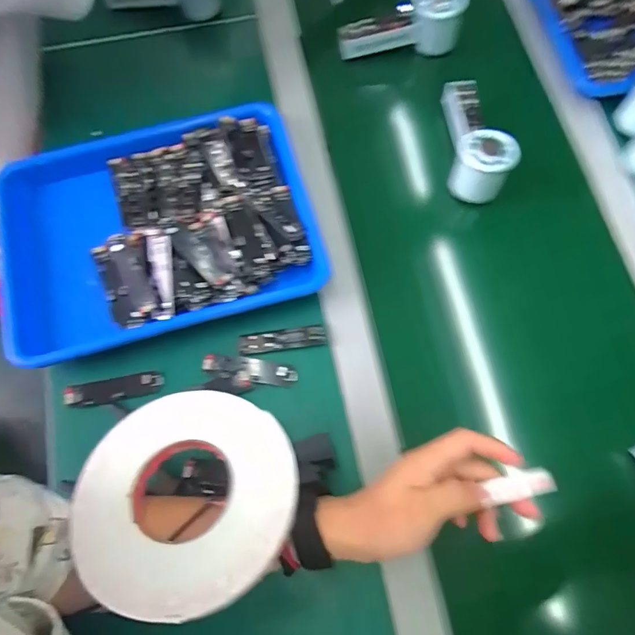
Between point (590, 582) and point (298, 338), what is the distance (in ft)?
1.398

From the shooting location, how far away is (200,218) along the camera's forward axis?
49.8 cm

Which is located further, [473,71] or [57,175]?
[473,71]

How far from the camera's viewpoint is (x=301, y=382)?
18.85 inches

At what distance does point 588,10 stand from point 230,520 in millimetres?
751

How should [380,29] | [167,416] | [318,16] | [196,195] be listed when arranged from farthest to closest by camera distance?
[318,16] → [380,29] → [196,195] → [167,416]

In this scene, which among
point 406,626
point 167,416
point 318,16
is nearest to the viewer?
point 167,416

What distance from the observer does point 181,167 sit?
0.536 metres

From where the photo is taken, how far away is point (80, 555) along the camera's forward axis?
33.2cm

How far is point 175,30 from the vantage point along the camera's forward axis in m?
0.643

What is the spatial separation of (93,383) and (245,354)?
0.156 m

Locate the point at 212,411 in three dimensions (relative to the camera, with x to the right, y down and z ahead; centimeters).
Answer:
(-8.9, 8.0, 38.9)

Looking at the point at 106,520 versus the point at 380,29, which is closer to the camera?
the point at 106,520

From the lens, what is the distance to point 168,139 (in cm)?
55.0

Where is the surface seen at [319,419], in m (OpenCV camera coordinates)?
(0.002, 0.106, 0.474)

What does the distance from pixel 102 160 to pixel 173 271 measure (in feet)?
0.579

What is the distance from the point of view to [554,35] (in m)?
0.620

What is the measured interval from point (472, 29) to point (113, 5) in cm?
46.5

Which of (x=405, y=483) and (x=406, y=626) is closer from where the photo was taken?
(x=405, y=483)

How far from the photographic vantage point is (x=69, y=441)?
45.7 cm

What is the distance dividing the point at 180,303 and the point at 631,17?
68.6cm

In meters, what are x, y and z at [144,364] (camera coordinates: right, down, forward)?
(-0.181, 0.050, 0.484)

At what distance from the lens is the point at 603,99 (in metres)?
0.592
